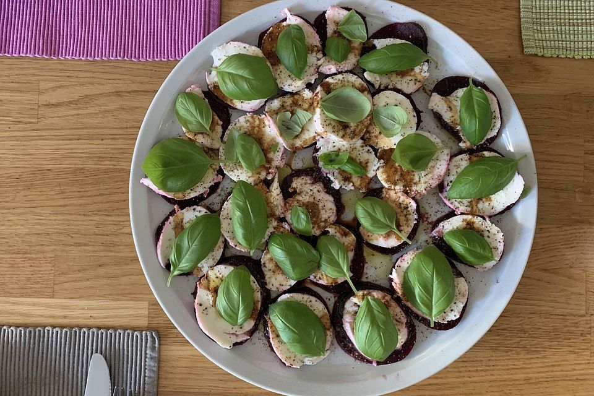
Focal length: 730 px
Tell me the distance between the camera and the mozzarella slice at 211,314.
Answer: Close to 21.5 in.
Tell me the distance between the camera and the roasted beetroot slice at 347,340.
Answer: Close to 21.9 in.
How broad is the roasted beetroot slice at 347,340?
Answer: About 2.7 in across.
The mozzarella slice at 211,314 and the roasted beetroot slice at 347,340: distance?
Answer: That's roughly 4.2 in.
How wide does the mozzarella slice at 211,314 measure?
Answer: Around 2.0 in across.
